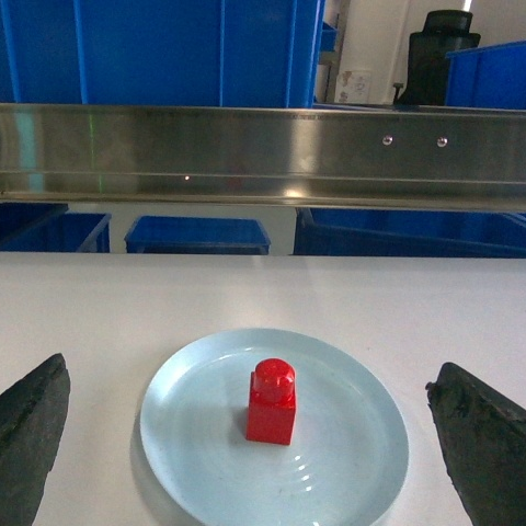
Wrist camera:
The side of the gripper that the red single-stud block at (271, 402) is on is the right.
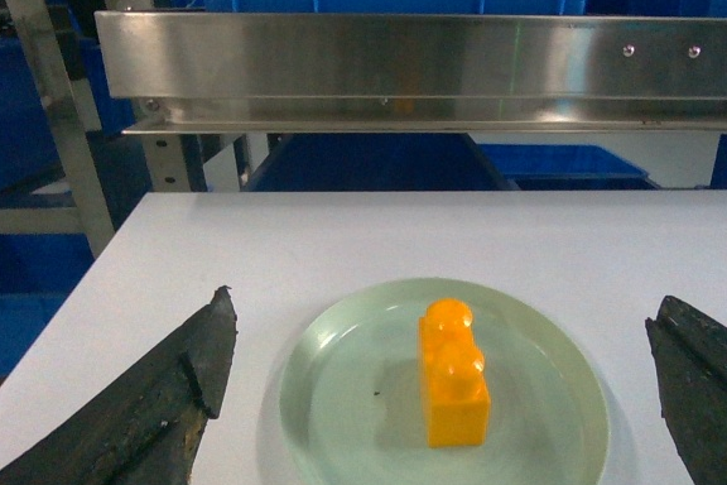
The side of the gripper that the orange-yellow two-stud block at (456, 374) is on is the right.
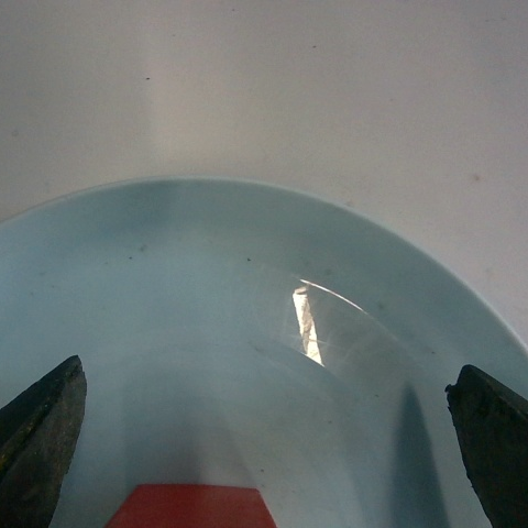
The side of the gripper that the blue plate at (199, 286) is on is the left.
